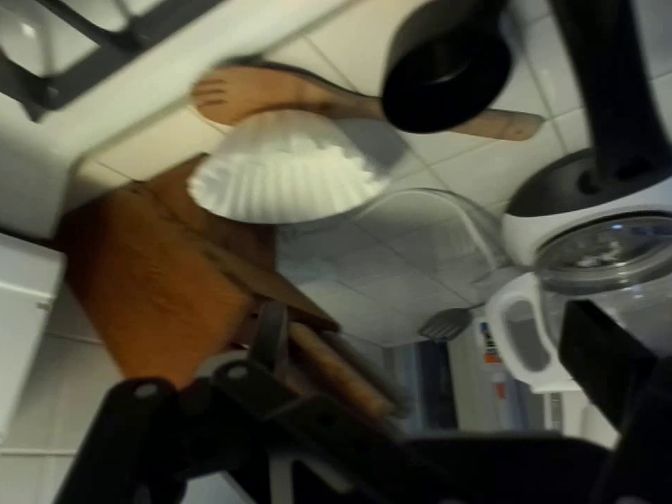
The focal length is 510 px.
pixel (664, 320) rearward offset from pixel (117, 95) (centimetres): 15.0
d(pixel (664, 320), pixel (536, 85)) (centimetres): 28.5
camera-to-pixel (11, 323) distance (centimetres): 33.7
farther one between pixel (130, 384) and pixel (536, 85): pixel (536, 85)
